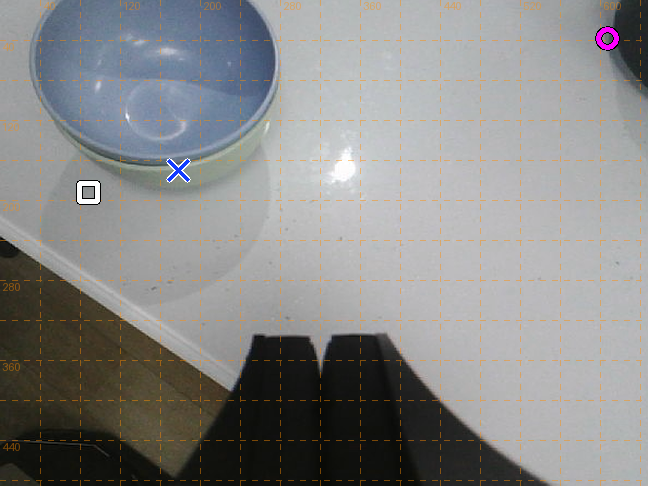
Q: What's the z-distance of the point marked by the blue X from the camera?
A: approximately 296 mm
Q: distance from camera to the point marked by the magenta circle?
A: approximately 428 mm
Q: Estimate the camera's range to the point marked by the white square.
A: approximately 345 mm
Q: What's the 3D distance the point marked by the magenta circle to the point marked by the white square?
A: approximately 404 mm
